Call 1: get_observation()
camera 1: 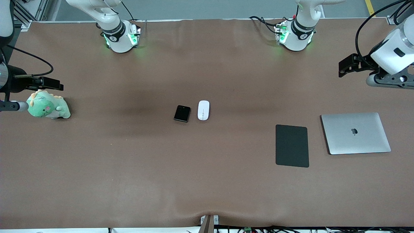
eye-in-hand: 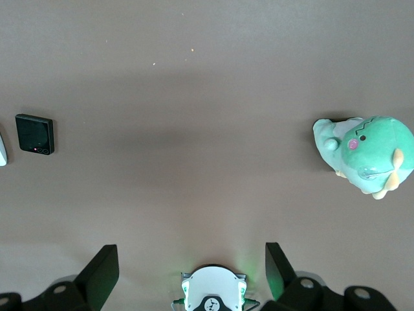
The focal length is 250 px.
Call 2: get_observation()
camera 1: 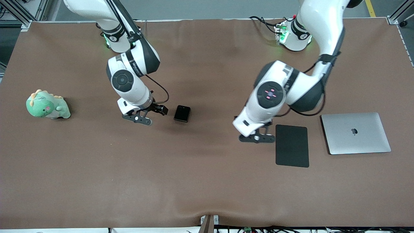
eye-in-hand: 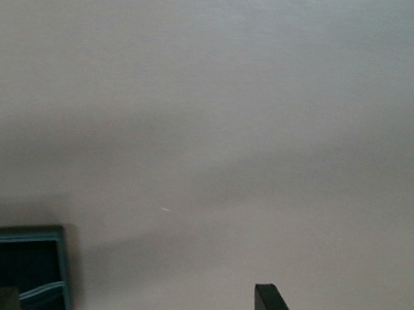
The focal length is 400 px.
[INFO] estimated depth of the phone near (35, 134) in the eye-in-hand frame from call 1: 54.7 centimetres
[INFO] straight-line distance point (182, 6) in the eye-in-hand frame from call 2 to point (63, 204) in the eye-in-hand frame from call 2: 15.1 centimetres
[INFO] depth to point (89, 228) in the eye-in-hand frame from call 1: 67.4 centimetres
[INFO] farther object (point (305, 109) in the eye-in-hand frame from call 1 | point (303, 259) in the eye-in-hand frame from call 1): point (303, 259) in the eye-in-hand frame from call 1
